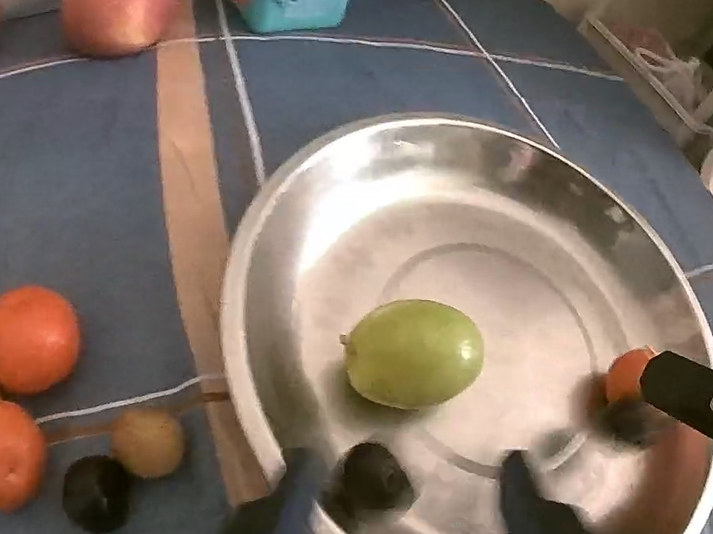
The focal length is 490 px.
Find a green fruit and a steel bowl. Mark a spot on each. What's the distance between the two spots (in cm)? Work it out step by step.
Green fruit: pixel (413, 354), depth: about 16.5 cm
Steel bowl: pixel (462, 214), depth: about 24.8 cm
Gap across the image: about 7.4 cm
Depth gap = 24.8 - 16.5 = 8.3 cm
Total distance = sqrt(gap across the image^2 + depth gap^2) = sqrt(7.4^2 + 8.3^2) = 11.1 cm
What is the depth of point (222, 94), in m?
0.231
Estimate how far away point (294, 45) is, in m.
0.274
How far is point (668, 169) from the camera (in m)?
0.365
